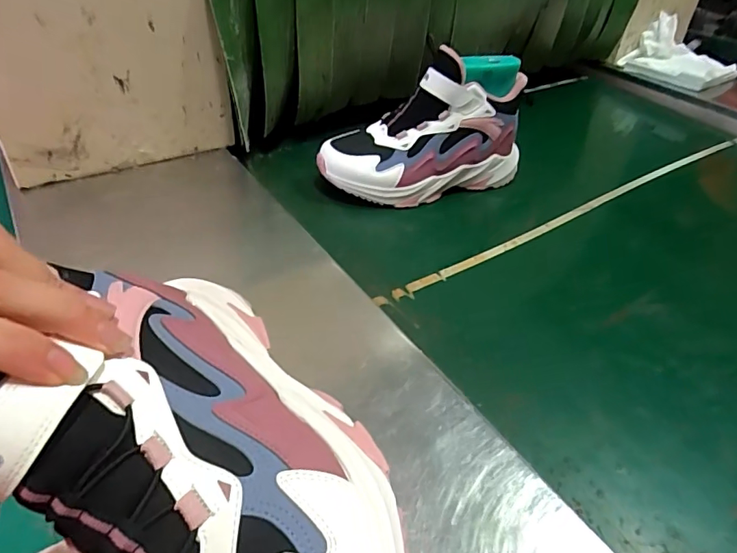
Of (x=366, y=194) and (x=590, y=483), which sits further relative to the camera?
(x=366, y=194)

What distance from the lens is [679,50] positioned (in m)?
1.00

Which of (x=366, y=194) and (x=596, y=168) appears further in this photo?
(x=596, y=168)

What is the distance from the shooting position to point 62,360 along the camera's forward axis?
0.605ft

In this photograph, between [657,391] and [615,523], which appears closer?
[615,523]

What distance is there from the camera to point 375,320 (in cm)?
40.8

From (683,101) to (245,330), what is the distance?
36.99 inches

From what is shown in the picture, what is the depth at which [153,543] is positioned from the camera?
18.3 cm

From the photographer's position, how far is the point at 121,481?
187mm

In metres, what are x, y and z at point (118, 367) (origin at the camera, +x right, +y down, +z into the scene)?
(-0.105, 0.038, 0.211)

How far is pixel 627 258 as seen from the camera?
0.54m

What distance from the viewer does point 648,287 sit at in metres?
0.51

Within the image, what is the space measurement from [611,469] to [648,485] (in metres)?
0.02

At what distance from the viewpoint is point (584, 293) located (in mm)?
495

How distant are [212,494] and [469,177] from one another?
0.52 m

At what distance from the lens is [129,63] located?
0.51 metres

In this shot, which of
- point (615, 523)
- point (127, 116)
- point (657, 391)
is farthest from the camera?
point (127, 116)

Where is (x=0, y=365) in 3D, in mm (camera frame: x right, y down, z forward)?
(-125, 30, 172)

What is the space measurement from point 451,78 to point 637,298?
30.6 centimetres

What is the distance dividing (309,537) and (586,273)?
0.42 metres

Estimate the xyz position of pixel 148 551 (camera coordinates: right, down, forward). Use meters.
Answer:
(-0.079, 0.099, 0.183)

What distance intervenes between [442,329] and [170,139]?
15.06 inches

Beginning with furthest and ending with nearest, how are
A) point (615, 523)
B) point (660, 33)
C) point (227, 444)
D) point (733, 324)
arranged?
1. point (660, 33)
2. point (733, 324)
3. point (615, 523)
4. point (227, 444)
